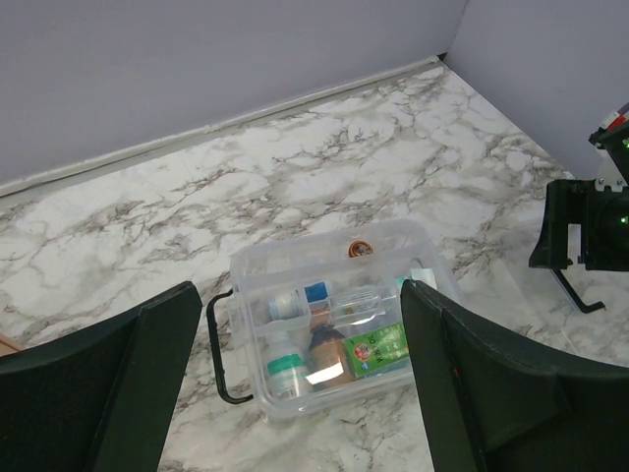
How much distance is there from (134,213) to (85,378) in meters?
0.508

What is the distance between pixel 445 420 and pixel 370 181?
0.534 meters

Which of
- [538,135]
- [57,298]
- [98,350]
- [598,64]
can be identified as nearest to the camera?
[98,350]

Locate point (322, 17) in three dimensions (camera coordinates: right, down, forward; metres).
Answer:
(0.007, -0.356, 0.608)

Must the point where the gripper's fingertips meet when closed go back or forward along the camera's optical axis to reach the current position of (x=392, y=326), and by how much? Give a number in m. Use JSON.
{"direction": "forward", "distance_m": 0.200}

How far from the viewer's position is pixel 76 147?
1.812 feet

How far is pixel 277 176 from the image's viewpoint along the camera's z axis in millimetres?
599

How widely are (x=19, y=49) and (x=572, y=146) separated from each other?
85.2 cm

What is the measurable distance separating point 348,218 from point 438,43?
1.652ft

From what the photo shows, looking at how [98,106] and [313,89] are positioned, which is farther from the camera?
[313,89]

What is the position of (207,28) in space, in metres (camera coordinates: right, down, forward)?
(-0.151, -0.291, 0.521)

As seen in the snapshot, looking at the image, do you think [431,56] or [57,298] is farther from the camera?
[431,56]

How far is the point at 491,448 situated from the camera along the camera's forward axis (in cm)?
7.6

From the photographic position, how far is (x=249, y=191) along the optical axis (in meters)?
0.577

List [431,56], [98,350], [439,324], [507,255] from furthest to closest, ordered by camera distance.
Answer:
[431,56] → [507,255] → [439,324] → [98,350]

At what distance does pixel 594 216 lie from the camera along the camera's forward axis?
1.334 feet

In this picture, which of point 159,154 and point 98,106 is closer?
point 98,106

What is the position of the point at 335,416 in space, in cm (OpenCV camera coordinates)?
(1.9, 19.4, 42.5)

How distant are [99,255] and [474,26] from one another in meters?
0.806

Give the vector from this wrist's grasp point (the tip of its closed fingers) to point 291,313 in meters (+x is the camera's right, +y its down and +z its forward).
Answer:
(-0.024, 0.066, 0.303)

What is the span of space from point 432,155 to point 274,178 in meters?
0.278

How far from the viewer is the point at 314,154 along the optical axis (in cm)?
63.1

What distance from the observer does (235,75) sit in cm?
60.2

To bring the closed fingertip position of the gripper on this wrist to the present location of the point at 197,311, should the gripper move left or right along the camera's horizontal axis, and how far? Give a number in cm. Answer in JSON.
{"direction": "left", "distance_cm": 3.9}

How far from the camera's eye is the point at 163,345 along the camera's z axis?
0.372 feet

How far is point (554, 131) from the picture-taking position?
2.367ft

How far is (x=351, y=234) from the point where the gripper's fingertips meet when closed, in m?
0.268
